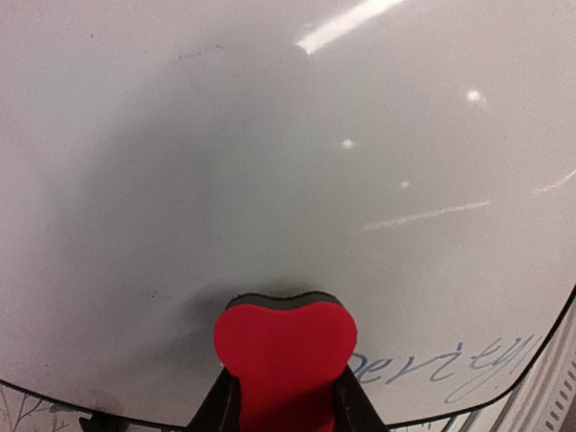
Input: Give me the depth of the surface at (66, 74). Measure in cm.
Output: About 7.3 centimetres.
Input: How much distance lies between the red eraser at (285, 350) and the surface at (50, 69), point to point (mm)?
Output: 110 millimetres
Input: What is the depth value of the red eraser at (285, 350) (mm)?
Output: 78 millimetres.
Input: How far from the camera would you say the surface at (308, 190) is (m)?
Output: Maybe 0.092 metres.
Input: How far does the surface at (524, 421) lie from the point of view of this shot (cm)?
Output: Roughly 17.4 centimetres from the viewpoint.
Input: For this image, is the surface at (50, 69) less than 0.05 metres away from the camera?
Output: no
